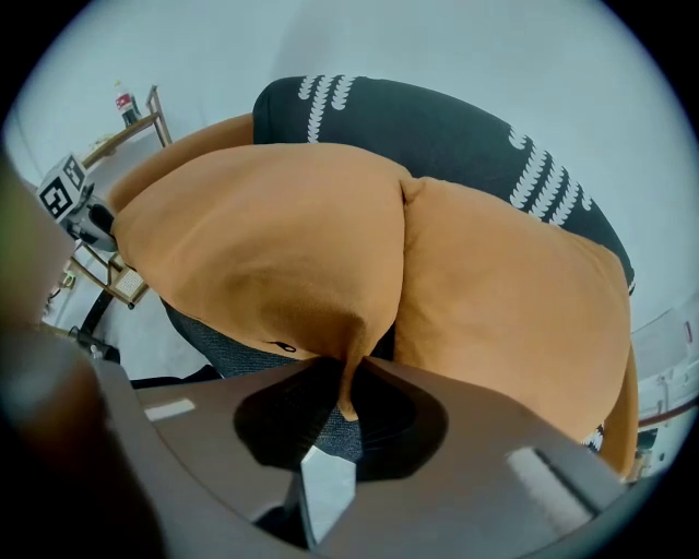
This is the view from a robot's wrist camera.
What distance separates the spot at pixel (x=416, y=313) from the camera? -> Approximately 14.1cm
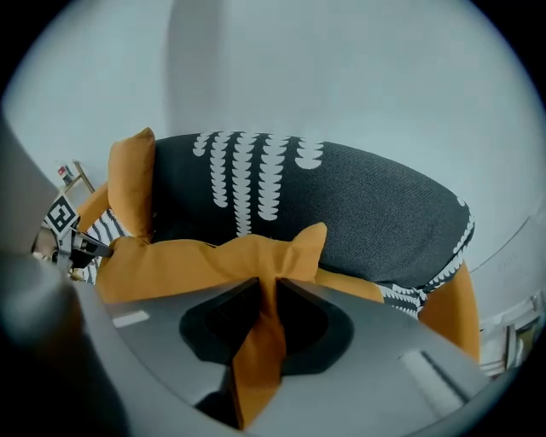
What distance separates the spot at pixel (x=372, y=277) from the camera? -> Approximately 26.4cm
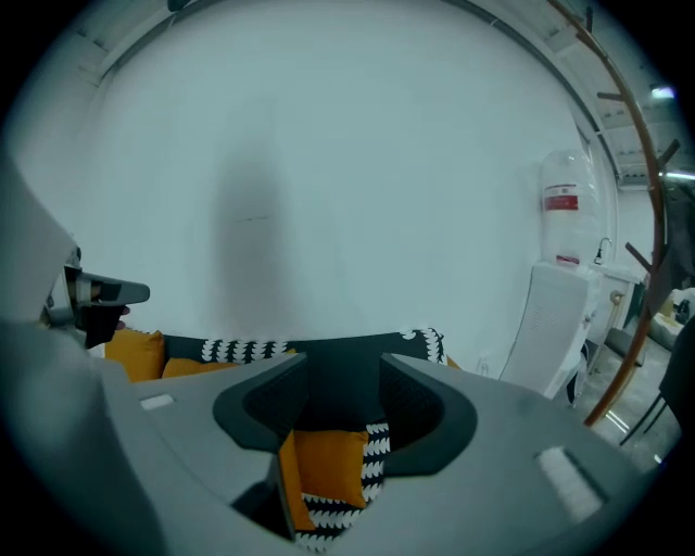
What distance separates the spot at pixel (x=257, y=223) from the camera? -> Approximately 39.9cm
